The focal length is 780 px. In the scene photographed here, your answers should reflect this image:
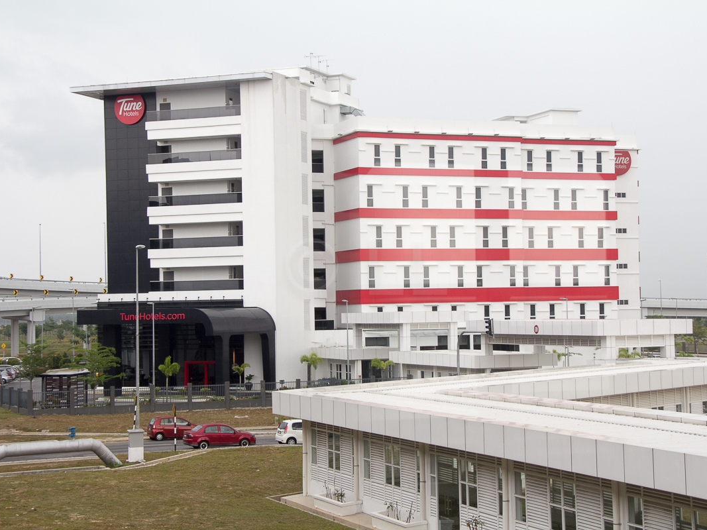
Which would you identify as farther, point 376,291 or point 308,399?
point 376,291

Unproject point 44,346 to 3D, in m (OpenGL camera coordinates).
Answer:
(-26.18, -6.88, -66.32)

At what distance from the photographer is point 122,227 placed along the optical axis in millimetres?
70420

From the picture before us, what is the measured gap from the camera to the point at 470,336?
2578 inches

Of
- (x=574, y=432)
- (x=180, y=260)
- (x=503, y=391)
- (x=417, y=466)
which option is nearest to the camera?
(x=574, y=432)

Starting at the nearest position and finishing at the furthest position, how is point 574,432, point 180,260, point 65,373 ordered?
1. point 574,432
2. point 65,373
3. point 180,260

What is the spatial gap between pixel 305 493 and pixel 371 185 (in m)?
47.1

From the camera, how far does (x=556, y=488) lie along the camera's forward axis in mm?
18360

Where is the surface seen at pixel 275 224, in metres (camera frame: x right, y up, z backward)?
(-6.75, 3.52, -67.18)

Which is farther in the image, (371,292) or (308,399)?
(371,292)

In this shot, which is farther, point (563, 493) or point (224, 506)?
point (224, 506)

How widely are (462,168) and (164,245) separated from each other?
2832 cm

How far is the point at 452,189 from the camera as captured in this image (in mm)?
72917

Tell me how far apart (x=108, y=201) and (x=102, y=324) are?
11475 millimetres

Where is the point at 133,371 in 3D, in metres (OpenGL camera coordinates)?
(-19.22, -9.29, -68.21)

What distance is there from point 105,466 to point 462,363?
1127 inches

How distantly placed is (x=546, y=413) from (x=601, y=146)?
61.0 m

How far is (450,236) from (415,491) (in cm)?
5181

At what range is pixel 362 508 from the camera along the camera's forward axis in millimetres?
24436

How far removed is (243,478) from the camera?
98.0ft

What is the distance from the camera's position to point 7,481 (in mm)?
27173

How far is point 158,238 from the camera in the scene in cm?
6968

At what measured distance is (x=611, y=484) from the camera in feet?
55.7
